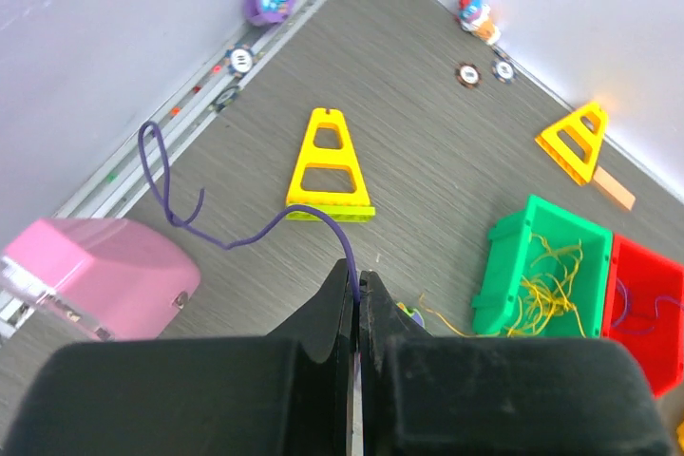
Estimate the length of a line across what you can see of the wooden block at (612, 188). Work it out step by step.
Physical size ≈ 7.5 cm
Edge pixels: (594, 173), (632, 206)
Apparent size = sqrt((632 - 594)^2 + (206 - 173)^2) = 50 px
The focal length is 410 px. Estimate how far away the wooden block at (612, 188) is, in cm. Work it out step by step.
Depth = focal length * physical size / apparent size = 410 * 7.5 / 50 = 61.5 cm
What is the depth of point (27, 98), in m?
0.309
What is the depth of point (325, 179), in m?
0.483
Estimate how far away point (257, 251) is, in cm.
44.2
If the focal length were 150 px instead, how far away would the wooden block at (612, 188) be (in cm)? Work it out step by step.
Depth = focal length * physical size / apparent size = 150 * 7.5 / 50 = 22.5 cm
